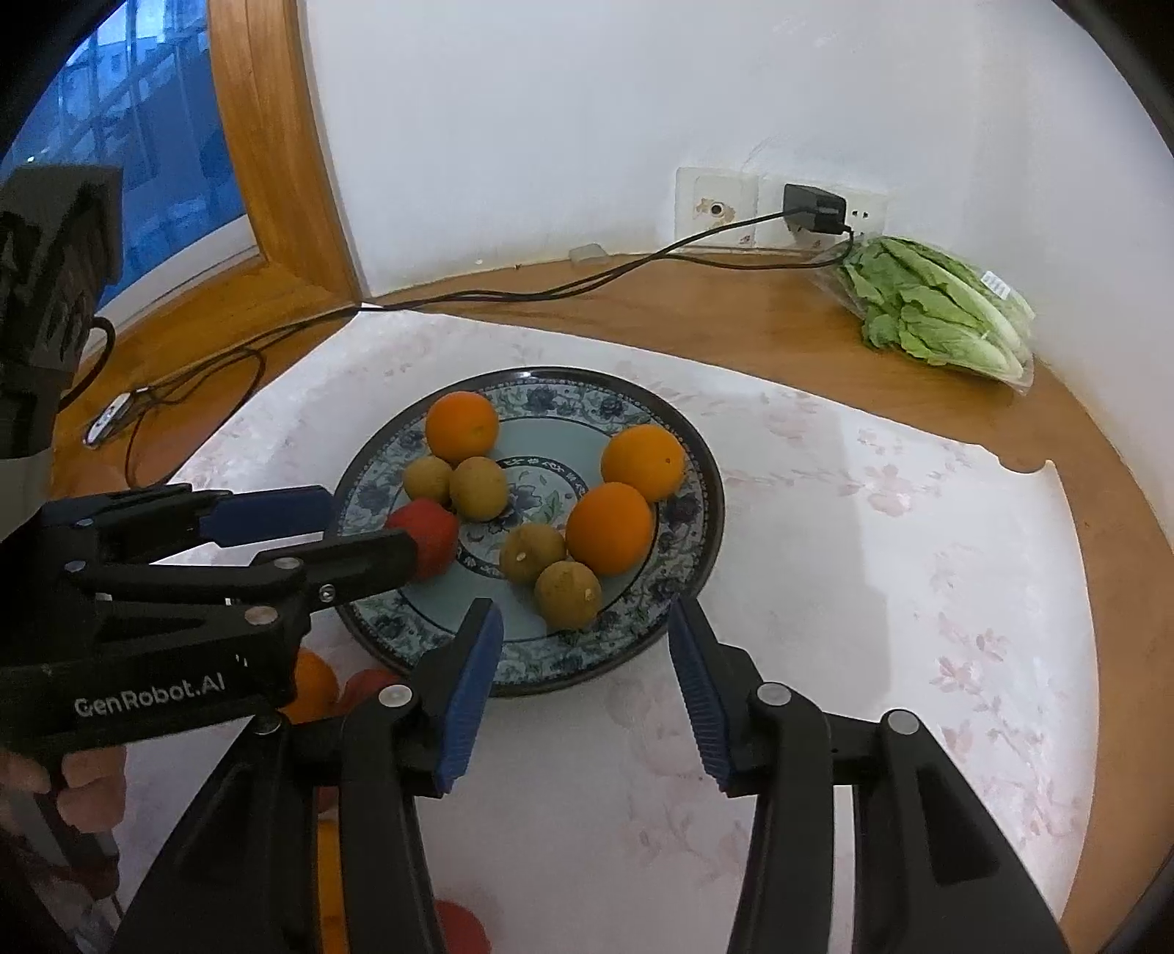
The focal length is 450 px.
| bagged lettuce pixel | (938, 309) |
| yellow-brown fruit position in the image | (566, 595) |
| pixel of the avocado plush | Not visible. |
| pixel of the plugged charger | (811, 209) |
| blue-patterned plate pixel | (543, 396) |
